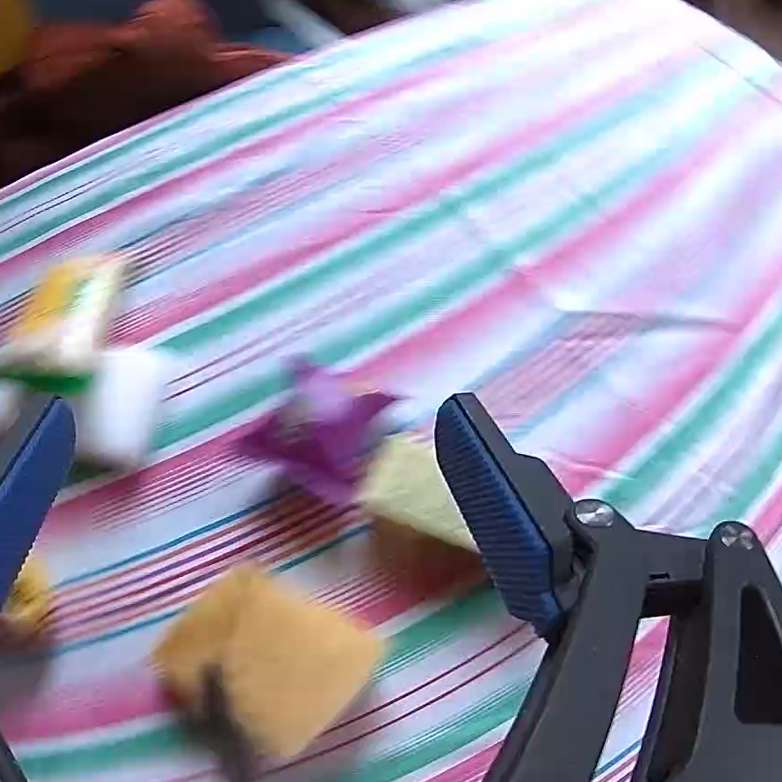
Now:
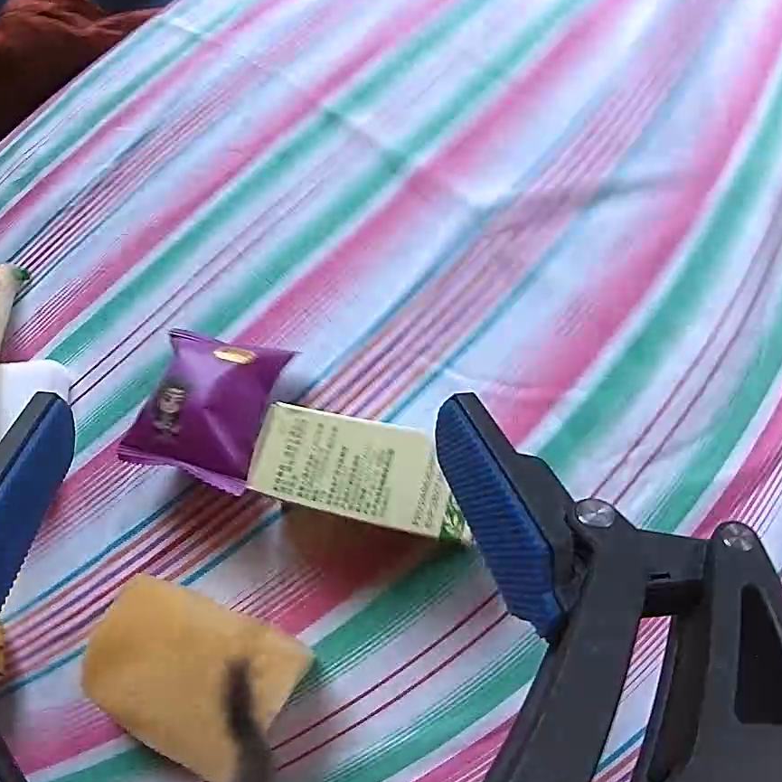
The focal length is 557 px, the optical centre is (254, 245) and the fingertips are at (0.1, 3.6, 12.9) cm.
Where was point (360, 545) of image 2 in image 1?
[435, 561]
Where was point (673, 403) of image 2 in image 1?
[682, 496]
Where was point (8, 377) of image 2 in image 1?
[112, 356]
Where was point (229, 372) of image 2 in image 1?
[348, 399]
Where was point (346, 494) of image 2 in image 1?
[435, 517]
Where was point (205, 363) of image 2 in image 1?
[325, 387]
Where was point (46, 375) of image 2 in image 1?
[152, 363]
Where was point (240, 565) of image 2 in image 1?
[322, 565]
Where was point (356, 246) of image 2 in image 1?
[458, 320]
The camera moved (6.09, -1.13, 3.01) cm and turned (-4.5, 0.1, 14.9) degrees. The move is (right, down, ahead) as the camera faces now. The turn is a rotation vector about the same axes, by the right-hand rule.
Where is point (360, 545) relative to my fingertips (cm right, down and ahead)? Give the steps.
Same point in image 1: (435, 561)
Lens distortion: too large to triangulate
Estimated depth ~ 16.3 cm
Right of the camera ~ 3.5 cm
Down from the camera ~ 10.0 cm
Offset = (right, down, depth) - fingertips = (3.5, 10.0, 16.3) - (0.1, 3.6, 12.9) = (3.4, 6.4, 3.4) cm
Between the fingers? no
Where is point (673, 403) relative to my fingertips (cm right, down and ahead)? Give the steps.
Same point in image 1: (682, 496)
Lens distortion: too large to triangulate
Estimated depth ~ 14.2 cm
Right of the camera ~ 14.1 cm
Down from the camera ~ 5.3 cm
Offset = (right, down, depth) - fingertips = (14.1, 5.3, 14.2) - (0.1, 3.6, 12.9) = (14.0, 1.7, 1.3) cm
Between the fingers? no
